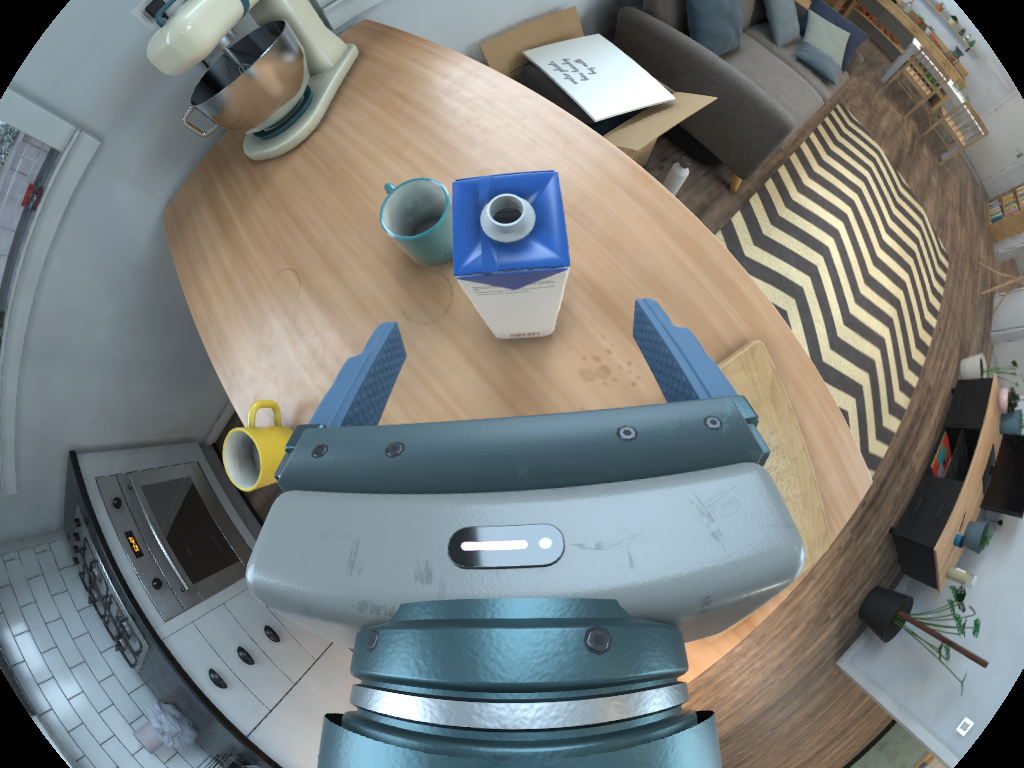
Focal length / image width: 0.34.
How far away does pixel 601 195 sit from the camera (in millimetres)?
411

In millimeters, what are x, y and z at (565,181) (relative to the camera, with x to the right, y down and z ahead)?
(71, -270, 415)

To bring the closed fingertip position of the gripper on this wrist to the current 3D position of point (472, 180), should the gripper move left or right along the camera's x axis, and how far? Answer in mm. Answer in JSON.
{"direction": "left", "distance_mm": 26}

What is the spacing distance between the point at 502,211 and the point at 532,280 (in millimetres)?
79

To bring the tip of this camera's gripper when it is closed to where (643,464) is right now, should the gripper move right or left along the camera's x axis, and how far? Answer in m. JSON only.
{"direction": "right", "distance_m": 0.024}

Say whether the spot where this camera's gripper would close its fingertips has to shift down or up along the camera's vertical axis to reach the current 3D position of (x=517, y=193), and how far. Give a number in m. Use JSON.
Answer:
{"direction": "up", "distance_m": 0.088}

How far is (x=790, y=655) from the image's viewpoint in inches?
44.87

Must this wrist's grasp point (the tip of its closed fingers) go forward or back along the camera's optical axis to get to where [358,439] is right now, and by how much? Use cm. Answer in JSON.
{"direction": "back", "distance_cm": 8.4}

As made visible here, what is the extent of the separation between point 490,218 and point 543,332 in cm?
21.1

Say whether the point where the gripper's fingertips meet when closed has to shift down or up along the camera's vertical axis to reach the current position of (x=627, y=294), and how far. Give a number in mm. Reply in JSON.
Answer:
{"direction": "up", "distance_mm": 82}

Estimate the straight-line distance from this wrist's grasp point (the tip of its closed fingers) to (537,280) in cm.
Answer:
5.7

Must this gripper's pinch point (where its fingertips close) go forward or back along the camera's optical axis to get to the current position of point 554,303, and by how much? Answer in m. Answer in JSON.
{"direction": "forward", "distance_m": 0.102}

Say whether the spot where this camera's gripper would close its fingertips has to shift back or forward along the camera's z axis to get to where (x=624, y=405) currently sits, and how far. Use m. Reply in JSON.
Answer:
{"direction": "forward", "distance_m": 0.237}

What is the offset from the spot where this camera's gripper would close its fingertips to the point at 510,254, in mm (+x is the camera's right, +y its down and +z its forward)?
(-3, -46, 28)

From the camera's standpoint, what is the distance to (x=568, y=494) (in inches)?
2.38

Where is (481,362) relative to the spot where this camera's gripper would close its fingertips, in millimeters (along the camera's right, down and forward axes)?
(-38, 2, 251)

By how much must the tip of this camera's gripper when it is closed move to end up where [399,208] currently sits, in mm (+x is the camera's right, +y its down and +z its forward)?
(-134, -179, 203)

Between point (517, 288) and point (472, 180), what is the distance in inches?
2.98

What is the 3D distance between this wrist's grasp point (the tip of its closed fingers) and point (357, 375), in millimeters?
75

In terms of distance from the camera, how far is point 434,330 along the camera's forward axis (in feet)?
1.37
